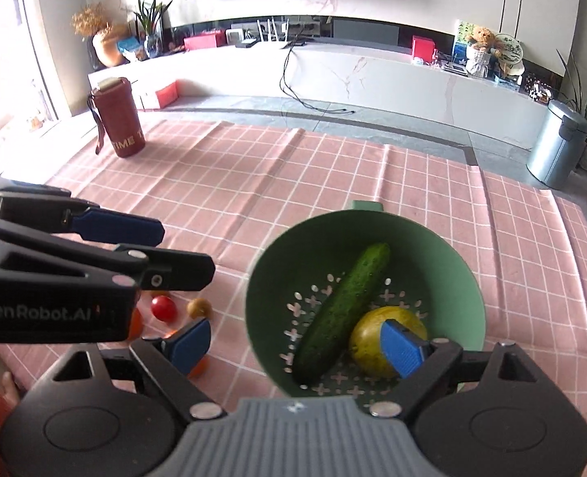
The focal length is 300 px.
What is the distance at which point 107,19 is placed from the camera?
5.203 feet

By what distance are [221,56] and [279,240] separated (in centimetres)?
173.7

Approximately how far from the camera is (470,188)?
1.428ft

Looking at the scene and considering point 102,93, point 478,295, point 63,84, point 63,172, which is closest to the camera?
point 478,295

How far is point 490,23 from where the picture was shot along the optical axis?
3.577ft

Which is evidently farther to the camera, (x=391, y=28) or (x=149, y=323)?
(x=391, y=28)

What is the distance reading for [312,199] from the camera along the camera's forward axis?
422 millimetres

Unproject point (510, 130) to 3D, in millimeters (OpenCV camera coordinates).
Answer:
(1187, -608, 1295)

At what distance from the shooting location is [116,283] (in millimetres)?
87

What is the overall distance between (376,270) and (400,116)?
148.4 centimetres

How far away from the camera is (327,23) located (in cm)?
149.4

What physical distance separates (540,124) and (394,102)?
34.09 inches

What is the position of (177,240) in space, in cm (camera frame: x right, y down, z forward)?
(-15.0, 0.2, 37.6)

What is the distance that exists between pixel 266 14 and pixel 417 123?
1126mm

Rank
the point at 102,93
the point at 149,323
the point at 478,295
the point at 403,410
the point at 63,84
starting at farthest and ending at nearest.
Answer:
1. the point at 63,84
2. the point at 102,93
3. the point at 149,323
4. the point at 478,295
5. the point at 403,410

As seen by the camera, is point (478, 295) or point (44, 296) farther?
point (478, 295)

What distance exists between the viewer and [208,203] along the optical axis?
0.427m

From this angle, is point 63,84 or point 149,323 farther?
point 63,84

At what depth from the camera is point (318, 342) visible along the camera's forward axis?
0.794 feet

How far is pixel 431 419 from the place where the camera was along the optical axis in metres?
0.048

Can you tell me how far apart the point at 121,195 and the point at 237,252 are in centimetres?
26.2

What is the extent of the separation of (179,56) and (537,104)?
7.000 ft

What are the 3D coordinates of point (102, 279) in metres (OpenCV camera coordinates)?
(-0.062, 0.013, 0.084)
